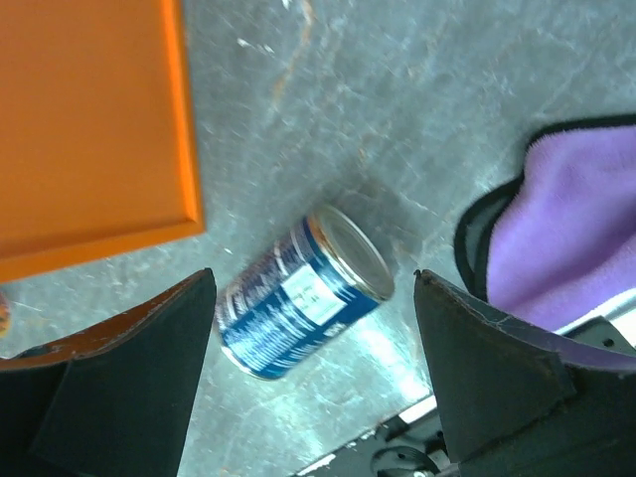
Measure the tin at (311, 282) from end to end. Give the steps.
Physical size ≈ 13.4 cm
Endpoints: (222, 348), (369, 240)
Size in pixels = √((369 - 222)² + (348 - 240)²) = 182 px
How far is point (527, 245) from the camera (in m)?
0.260
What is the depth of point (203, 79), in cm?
33.6
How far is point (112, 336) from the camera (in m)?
0.086
